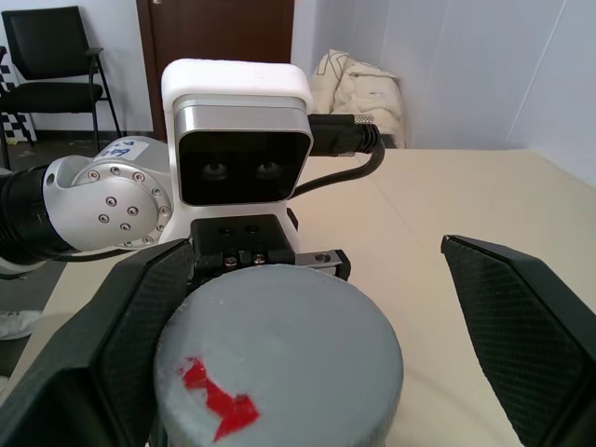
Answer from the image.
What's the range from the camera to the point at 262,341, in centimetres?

Close to 7.3 cm.

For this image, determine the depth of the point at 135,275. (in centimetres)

Roughly 6.9 cm from the viewpoint.

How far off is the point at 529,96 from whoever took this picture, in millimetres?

802 mm.

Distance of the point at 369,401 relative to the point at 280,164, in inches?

That's roughly 3.4 in.

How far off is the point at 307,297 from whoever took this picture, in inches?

Around 3.3 in.

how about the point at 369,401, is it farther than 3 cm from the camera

yes

